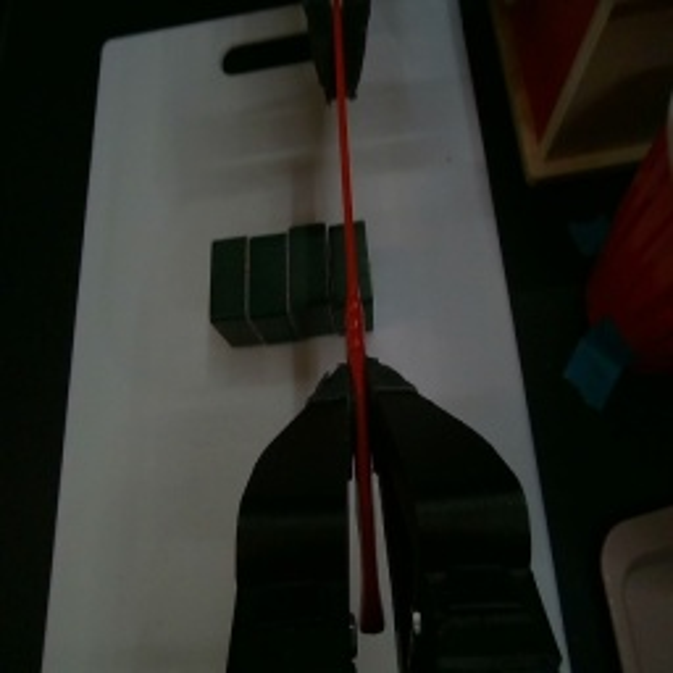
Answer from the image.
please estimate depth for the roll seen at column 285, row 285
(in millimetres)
Roughly 199mm from the viewpoint.
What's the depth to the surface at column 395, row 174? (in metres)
Estimated at 0.247m.
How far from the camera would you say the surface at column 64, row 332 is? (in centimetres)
24.3cm.
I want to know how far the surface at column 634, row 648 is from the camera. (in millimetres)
About 176mm.
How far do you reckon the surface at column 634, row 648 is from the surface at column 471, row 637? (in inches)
The distance is about 6.5in.
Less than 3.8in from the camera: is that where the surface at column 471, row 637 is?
yes
